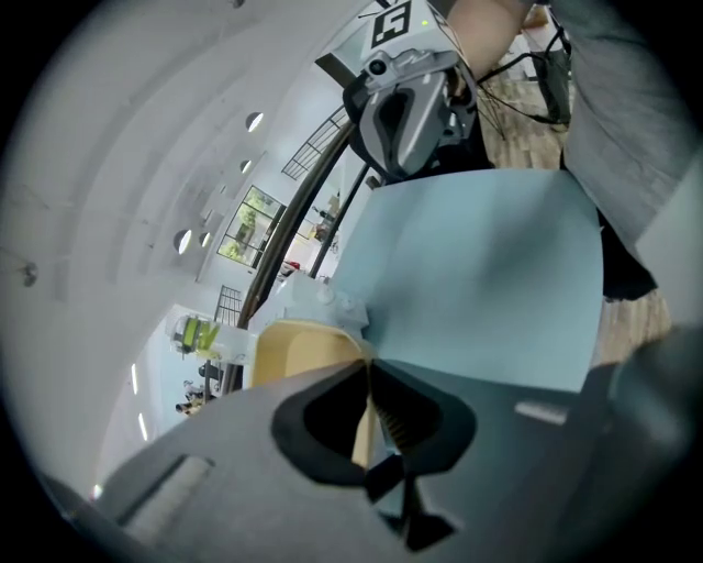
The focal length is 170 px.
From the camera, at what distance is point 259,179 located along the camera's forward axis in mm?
5557

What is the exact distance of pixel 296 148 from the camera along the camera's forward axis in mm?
5164

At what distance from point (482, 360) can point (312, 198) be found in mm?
813

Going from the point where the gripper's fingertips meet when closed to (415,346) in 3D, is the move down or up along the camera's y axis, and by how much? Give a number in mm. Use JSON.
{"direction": "down", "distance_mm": 112}

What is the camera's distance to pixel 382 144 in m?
0.12

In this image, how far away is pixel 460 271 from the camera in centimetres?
36.7

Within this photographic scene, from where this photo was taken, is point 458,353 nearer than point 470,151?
Yes

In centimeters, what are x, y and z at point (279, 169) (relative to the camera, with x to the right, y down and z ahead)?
(-345.2, -468.8, 594.2)

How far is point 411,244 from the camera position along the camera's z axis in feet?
1.62

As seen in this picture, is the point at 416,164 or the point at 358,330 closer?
the point at 416,164

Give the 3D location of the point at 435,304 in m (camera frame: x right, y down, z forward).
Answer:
(0.185, 0.061, 0.385)

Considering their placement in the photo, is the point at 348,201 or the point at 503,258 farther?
the point at 348,201

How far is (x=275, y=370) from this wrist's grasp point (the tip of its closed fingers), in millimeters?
110

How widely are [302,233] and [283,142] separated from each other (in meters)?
3.68

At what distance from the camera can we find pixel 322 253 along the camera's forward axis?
80.7 centimetres

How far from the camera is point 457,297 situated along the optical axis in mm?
353

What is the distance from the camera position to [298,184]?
6587 millimetres

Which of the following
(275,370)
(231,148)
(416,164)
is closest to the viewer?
(416,164)

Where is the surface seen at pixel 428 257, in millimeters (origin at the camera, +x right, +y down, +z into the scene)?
(191, -59, 439)

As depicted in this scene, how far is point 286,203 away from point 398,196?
24.152 feet

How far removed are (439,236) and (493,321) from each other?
263mm

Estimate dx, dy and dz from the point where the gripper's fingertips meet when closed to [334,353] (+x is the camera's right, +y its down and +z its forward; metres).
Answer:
(-0.029, 0.007, 0.018)

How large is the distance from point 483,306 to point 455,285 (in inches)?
3.26

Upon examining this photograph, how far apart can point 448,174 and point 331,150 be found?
0.55 meters

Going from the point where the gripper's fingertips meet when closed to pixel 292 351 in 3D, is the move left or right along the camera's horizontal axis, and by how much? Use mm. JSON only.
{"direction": "left", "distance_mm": 75}

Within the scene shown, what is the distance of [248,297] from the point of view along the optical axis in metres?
0.61

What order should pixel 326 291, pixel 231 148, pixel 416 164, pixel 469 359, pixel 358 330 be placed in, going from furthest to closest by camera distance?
pixel 231 148 > pixel 358 330 > pixel 326 291 > pixel 469 359 > pixel 416 164
